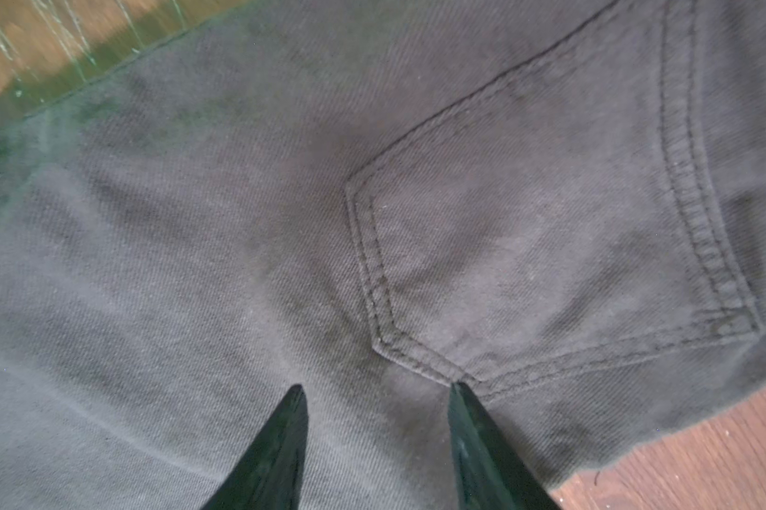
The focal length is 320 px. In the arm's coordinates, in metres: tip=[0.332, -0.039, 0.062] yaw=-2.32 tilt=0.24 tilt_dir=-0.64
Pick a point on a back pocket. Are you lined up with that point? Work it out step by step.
Back pocket: at (544, 251)
Going straight down, the gripper lands at: (391, 332)
Error right in the image: about 0.061 m
Error up in the image: about 0.035 m
Image right, in the arm's axes = (cos(yaw), sin(yaw)) = (cos(-2.32), sin(-2.32)) = (-0.681, -0.732)
Image up, in the arm's axes = (-sin(yaw), cos(yaw)) = (0.732, -0.681)
Move = error right * image right + error up * image up = 0.061 * (-0.681, -0.732) + 0.035 * (0.732, -0.681) = (-0.016, -0.068) m
Target = tip + move = (0.332, -0.039) + (-0.016, -0.068) = (0.316, -0.107) m
Length of the move = sqrt((-0.016)^2 + (-0.068)^2) = 0.070 m
Lined up (within 0.02 m)? 0.070 >= 0.02, so no
